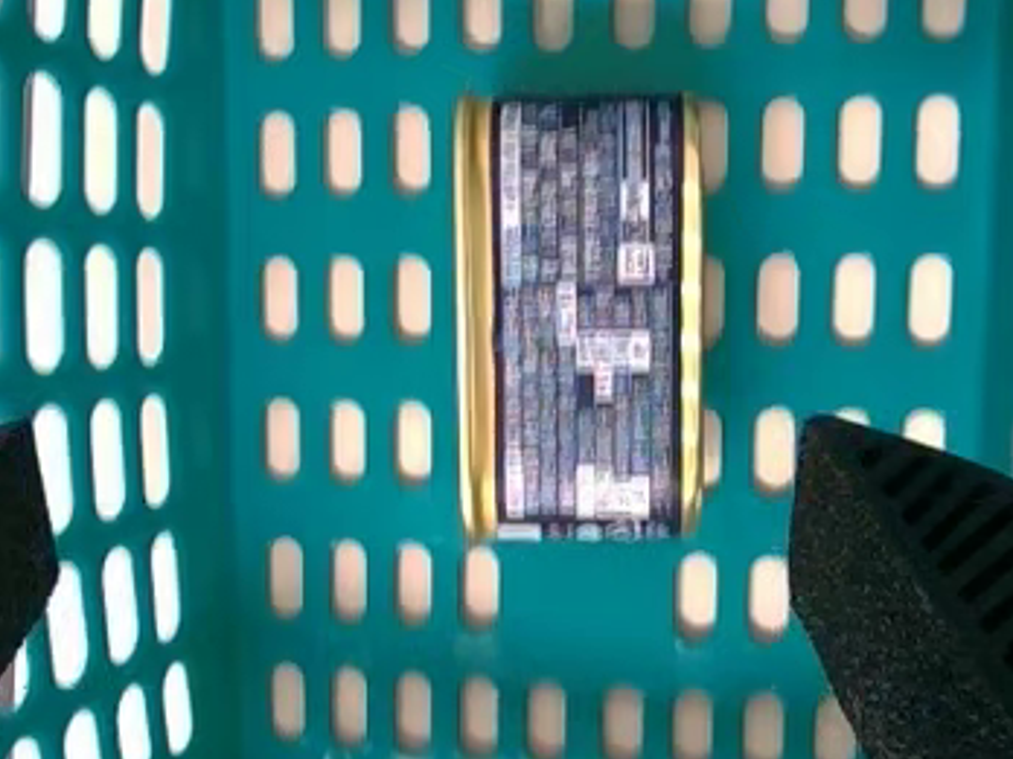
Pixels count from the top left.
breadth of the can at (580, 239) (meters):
0.05
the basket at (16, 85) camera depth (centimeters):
23
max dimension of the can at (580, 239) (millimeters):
93
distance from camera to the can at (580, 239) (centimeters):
24
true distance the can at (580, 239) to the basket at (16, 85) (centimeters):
12
